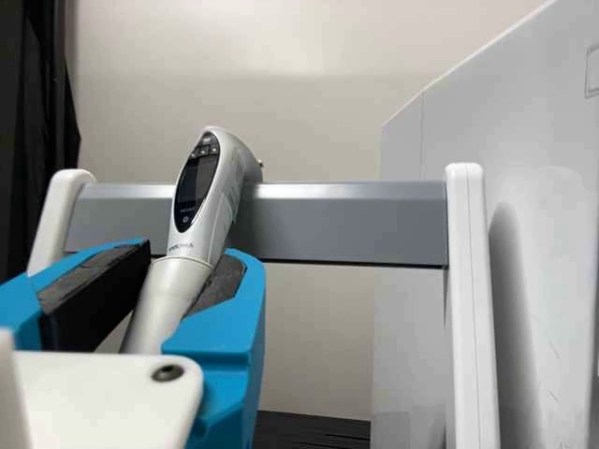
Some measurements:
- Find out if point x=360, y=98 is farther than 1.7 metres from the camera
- No
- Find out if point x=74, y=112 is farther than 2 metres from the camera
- No
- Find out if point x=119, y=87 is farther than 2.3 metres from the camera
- No
